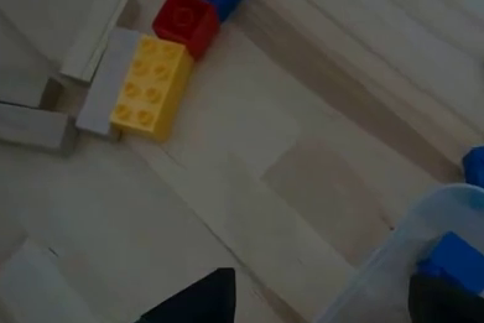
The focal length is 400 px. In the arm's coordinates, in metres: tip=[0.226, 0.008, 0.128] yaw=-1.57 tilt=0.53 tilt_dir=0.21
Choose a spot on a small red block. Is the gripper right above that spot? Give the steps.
Small red block: at (185, 25)
Where the gripper would land: (333, 279)
Gap right in the picture ≈ -0.094 m
Gap up in the picture ≈ 0.166 m
Picture right, in the arm's axes = (cos(yaw), sin(yaw)) = (cos(-1.57), sin(-1.57)) = (0.001, -1.000)
Picture up, in the arm's axes = (-sin(yaw), cos(yaw)) = (1.000, 0.001)
Move = gap right × picture right + gap up × picture up = -0.094 × (0.001, -1.000) + 0.166 × (1.000, 0.001) = (0.166, 0.094) m
Goal = tip + move = (0.226, 0.008) + (0.166, 0.094) = (0.392, 0.102) m
Distance to move = √(0.166² + 0.094²) = 0.191 m
Lined up (within 0.02 m)? 0.191 ≥ 0.02, so no
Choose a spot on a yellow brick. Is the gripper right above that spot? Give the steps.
Yellow brick: at (160, 68)
Where the gripper would land: (333, 279)
Gap right in the picture ≈ -0.110 m
Gap up in the picture ≈ 0.136 m
Picture right, in the arm's axes = (cos(yaw), sin(yaw)) = (cos(-1.57), sin(-1.57)) = (0.001, -1.000)
Picture up, in the arm's axes = (-sin(yaw), cos(yaw)) = (1.000, 0.001)
Move = gap right × picture right + gap up × picture up = -0.110 × (0.001, -1.000) + 0.136 × (1.000, 0.001) = (0.136, 0.110) m
Goal = tip + move = (0.226, 0.008) + (0.136, 0.110) = (0.362, 0.118) m
Distance to move = √(0.136² + 0.110²) = 0.175 m
Lined up (within 0.02 m)? 0.175 ≥ 0.02, so no
